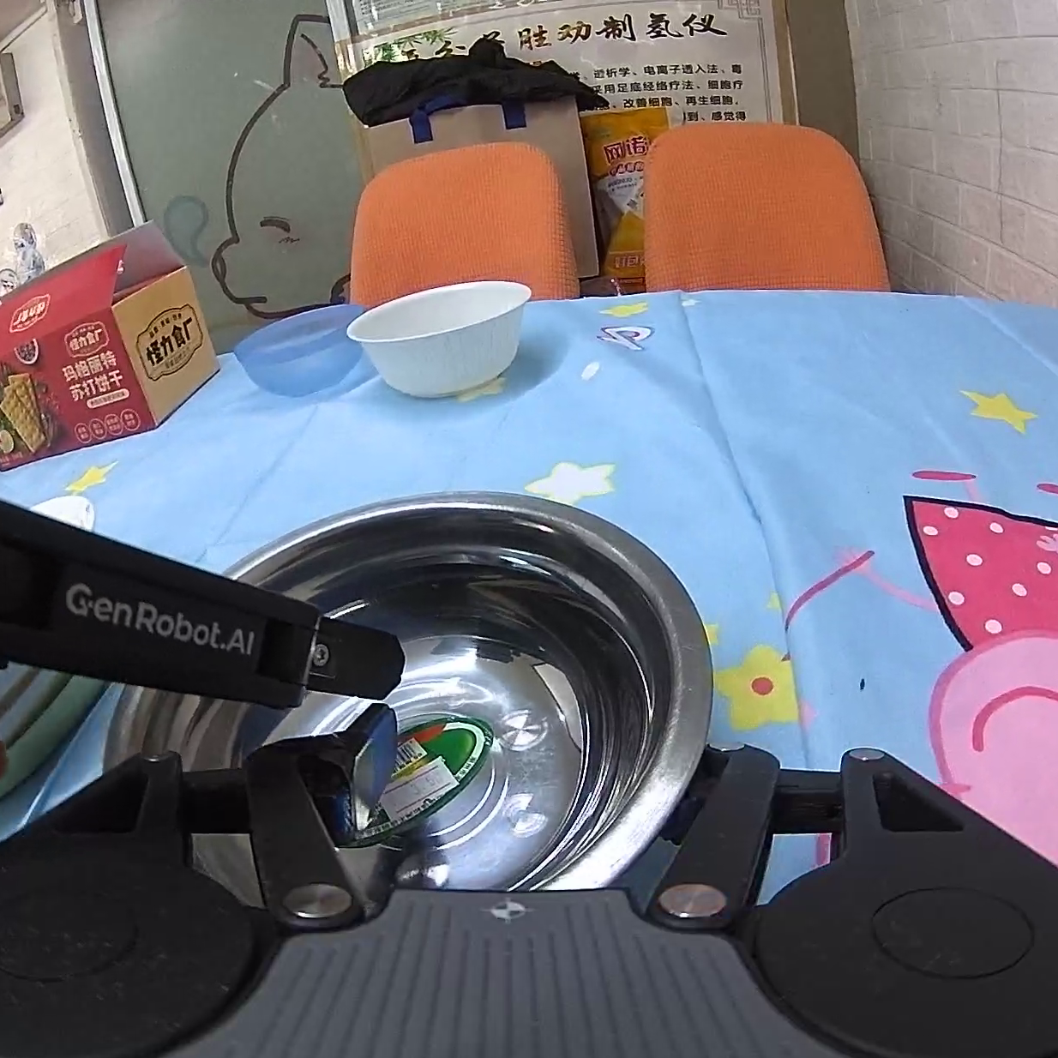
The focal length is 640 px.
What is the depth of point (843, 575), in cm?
19.7
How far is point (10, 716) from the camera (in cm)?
16.5
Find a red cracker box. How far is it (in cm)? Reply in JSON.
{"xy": [99, 345], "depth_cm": 40.2}
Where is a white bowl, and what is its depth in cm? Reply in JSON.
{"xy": [436, 342], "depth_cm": 33.2}
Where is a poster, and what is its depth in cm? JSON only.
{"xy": [699, 59], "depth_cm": 97.4}
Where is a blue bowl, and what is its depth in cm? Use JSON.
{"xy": [303, 354], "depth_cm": 39.0}
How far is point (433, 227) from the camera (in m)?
0.868
